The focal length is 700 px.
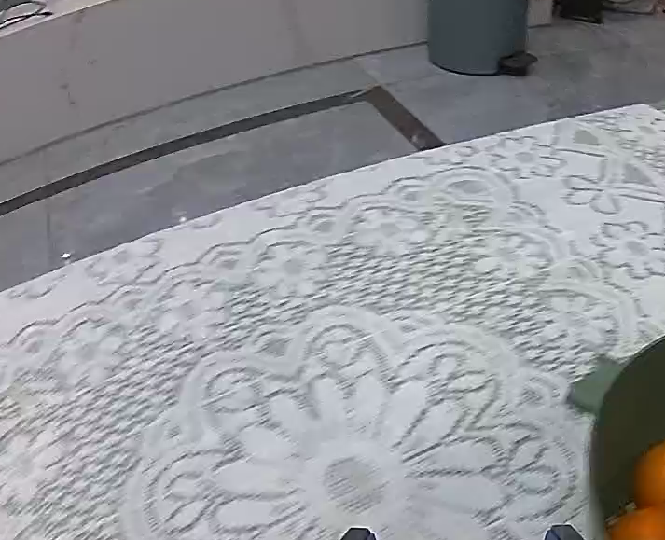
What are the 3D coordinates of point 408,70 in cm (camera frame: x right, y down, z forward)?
(17.4, -50.2, 169.1)

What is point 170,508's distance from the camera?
34.7cm

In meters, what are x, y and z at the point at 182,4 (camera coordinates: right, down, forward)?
(-0.364, -0.620, 1.517)

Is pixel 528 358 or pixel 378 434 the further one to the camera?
pixel 528 358

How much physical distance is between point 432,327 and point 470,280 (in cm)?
5.3

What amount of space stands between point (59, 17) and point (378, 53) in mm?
814

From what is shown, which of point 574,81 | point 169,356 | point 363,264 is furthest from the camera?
point 574,81

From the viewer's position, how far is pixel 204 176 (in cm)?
139.0

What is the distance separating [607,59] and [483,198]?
4.689ft

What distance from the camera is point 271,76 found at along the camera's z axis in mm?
1709

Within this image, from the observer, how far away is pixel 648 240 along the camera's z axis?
0.48 metres

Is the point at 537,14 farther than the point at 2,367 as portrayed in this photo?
Yes

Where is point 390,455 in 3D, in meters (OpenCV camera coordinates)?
(0.030, 0.098, 0.358)

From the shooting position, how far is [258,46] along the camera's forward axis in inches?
64.82

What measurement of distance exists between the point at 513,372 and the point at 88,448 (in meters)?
0.26

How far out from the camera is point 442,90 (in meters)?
1.59

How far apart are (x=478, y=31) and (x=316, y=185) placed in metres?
1.20

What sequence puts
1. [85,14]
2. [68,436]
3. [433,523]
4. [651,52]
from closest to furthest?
[433,523] → [68,436] → [85,14] → [651,52]

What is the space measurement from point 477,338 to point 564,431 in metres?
0.09

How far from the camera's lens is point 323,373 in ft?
1.34

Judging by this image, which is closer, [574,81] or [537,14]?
[574,81]

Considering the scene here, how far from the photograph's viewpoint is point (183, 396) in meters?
0.41

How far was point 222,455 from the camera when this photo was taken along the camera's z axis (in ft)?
1.21
